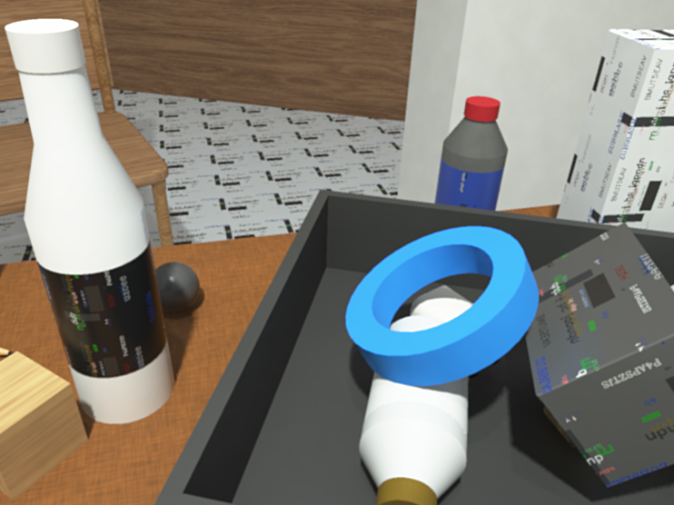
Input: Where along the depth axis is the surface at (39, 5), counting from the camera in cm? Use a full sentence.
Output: Looking through the camera, the surface at (39, 5) is about 125.9 cm away.
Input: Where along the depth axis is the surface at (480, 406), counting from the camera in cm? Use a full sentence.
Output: Looking through the camera, the surface at (480, 406) is about 37.6 cm away.
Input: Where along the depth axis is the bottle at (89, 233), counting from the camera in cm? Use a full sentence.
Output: Looking through the camera, the bottle at (89, 233) is about 28.6 cm away.
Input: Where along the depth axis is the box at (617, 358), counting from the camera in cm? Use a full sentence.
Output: Looking through the camera, the box at (617, 358) is about 26.1 cm away.
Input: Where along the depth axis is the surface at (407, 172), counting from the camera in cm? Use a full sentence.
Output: Looking through the camera, the surface at (407, 172) is about 172.4 cm away.
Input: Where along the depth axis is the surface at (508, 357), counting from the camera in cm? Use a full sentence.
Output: Looking through the camera, the surface at (508, 357) is about 41.7 cm away.
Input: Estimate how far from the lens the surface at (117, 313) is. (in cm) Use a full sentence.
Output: Looking through the camera, the surface at (117, 313) is about 31.6 cm away.
